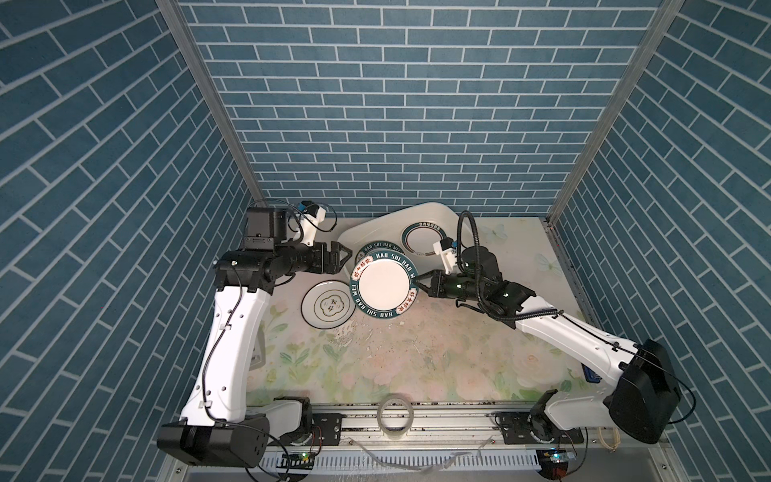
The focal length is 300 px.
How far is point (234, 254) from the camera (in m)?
0.47
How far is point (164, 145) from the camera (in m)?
0.71
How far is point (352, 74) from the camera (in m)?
0.84
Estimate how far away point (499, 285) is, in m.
0.62
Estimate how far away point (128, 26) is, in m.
0.62
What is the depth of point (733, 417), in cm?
59.5
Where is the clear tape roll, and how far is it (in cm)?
(391, 435), 72.3 cm
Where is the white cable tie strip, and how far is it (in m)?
(478, 452), 0.725 m
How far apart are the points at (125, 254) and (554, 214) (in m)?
1.37
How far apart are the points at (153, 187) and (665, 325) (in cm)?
127.1
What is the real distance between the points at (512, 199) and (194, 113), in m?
1.11
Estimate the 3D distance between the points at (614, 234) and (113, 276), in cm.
127.5
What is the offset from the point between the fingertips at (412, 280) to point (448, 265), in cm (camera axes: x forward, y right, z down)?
-5.5, 8.5, -4.3
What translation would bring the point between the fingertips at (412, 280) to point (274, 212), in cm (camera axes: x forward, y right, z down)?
-24.7, -25.0, -14.9
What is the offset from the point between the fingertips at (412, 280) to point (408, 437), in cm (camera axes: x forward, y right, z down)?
-2.0, -1.0, 39.3
